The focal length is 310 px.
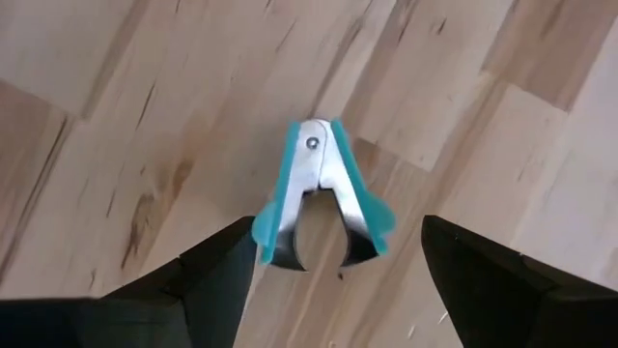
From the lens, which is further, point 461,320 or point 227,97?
point 227,97

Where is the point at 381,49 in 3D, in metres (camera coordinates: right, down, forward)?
(0.028, -0.051, 0.128)

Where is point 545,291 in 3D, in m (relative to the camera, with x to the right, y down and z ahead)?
(0.044, 0.022, 0.059)

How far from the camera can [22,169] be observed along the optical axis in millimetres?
120

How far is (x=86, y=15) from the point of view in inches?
4.80

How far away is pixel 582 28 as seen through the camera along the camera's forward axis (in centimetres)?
13.3

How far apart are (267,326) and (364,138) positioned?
0.085m

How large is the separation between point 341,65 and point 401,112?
31 millimetres

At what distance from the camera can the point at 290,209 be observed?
105mm

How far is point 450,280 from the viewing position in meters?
0.088

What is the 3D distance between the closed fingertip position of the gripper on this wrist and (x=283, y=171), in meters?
0.029

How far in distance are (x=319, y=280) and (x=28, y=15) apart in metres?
0.154

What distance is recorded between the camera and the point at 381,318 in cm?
12.7

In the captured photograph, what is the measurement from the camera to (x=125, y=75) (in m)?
0.122

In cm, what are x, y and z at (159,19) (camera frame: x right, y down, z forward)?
(-6.2, -6.2, 12.3)

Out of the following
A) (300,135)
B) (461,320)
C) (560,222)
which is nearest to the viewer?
(461,320)

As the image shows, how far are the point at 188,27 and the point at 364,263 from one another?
0.119 meters

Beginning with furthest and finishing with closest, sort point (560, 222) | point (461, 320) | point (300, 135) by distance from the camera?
point (560, 222) > point (300, 135) > point (461, 320)

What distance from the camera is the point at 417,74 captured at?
0.424 ft

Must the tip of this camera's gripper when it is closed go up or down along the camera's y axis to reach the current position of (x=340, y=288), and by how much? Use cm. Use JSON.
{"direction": "down", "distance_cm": 2.8}

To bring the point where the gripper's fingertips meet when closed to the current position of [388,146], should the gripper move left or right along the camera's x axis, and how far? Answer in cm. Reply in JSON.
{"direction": "right", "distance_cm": 2.0}

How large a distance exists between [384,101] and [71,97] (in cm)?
12.4

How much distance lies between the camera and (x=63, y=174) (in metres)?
0.120

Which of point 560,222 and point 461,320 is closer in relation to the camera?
point 461,320

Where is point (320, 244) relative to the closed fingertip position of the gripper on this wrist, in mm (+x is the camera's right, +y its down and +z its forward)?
(-8, 10, 17)

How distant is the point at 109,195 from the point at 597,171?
20.3 centimetres
